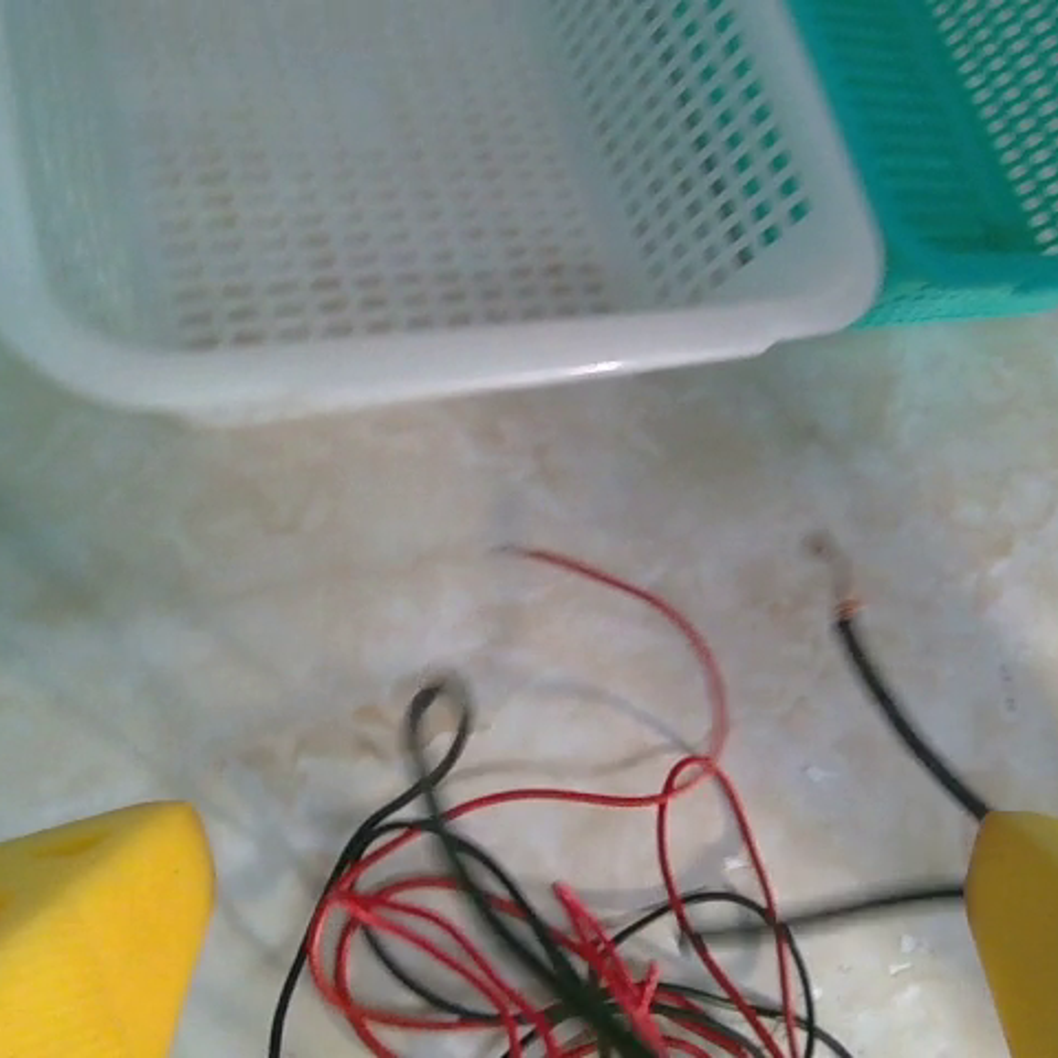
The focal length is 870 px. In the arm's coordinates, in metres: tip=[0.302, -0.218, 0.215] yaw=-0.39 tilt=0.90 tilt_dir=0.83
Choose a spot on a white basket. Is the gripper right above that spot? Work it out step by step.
White basket: pixel (232, 208)
Going straight down, the gripper lands at: (323, 865)
Offset right in the picture: about -0.061 m
Offset up in the picture: about 0.225 m
Picture right, in the arm's axes = (cos(yaw), sin(yaw)) = (cos(-0.39), sin(-0.39)) = (0.925, -0.380)
Picture up, in the arm's axes = (-sin(yaw), cos(yaw)) = (0.380, 0.925)
Move = offset right * picture right + offset up * picture up = -0.061 * (0.925, -0.380) + 0.225 * (0.380, 0.925) = (0.029, 0.231) m
New position = tip + move = (0.302, -0.218) + (0.029, 0.231) = (0.331, 0.013) m
Length of the move = sqrt(0.029^2 + 0.231^2) = 0.233 m
Lined up (within 0.02 m)? 0.233 >= 0.02, so no
